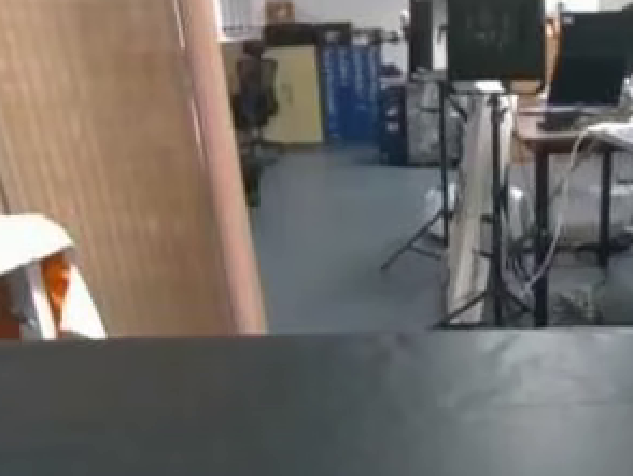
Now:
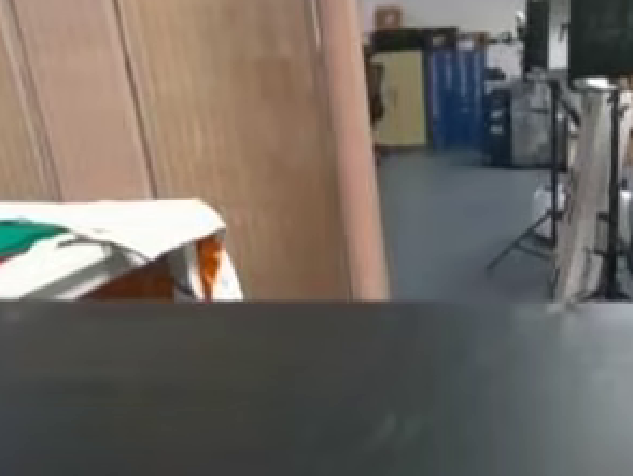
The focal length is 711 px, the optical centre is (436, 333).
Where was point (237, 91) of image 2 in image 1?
[94, 94]
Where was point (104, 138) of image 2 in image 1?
out of view
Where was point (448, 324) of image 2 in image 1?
[269, 364]
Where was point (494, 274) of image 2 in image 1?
[386, 276]
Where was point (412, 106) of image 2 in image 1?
[307, 103]
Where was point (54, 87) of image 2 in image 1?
out of view
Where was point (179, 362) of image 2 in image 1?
out of view
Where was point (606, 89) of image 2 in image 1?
[485, 91]
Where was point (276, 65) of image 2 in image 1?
[136, 66]
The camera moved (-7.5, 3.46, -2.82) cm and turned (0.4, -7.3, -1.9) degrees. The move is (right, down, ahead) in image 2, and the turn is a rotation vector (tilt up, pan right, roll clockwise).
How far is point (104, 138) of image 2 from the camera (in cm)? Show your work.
Match in image 1: out of view, so can't triangulate
Estimated depth ≈ 192.7 cm
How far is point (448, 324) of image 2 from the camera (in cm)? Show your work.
Match in image 1: (269, 364)
Lens distortion: small
Without the rotation = (269, 364) rotated by (-0.4, 7.3, 1.9) degrees = (361, 364)
Parallax in x = 361 - 448 = -87 px
Pixels from centre = 361 - 436 = -75 px
Depth = (focal length * move right - pixels from centre * move ahead) / parallax = (711 * (-7.5) - (-75) * (-2.82)) / (-87) = (-5332.5 - 211.5) / (-87) = -5544 / (-87) = 63.7 cm
